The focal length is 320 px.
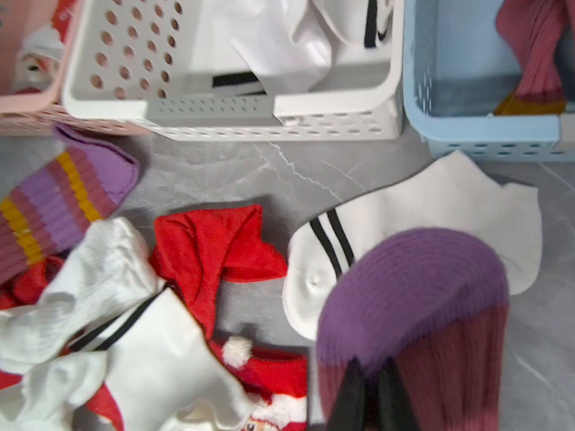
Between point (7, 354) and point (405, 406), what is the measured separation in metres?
0.287

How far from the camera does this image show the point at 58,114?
266 millimetres

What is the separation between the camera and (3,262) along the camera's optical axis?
322mm

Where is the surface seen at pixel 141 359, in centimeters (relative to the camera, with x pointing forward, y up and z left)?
(27.0, -9.5, 9.9)

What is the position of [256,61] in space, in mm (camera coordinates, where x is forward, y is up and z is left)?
(246, 108, 21)

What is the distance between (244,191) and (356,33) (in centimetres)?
14.5

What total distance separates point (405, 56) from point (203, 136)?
173 millimetres

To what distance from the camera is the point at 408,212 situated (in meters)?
0.208

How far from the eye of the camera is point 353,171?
234 mm

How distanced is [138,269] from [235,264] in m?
0.078

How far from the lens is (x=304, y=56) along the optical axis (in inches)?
9.48

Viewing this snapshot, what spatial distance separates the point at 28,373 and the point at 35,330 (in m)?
0.025

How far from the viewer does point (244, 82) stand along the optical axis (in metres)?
0.275

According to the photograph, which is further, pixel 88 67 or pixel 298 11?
pixel 88 67

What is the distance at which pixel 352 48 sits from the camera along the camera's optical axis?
243 millimetres

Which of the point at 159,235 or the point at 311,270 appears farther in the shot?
the point at 159,235

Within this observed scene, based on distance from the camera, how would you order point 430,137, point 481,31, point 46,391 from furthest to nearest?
point 46,391
point 481,31
point 430,137

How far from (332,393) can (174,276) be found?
0.702 feet

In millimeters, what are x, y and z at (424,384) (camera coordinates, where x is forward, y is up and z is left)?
(93, -47, -41)

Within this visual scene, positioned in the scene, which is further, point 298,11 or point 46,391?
point 46,391

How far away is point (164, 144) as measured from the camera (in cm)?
31.0

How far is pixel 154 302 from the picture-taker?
26.3 centimetres

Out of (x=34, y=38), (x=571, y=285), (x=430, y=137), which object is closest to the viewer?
(x=430, y=137)
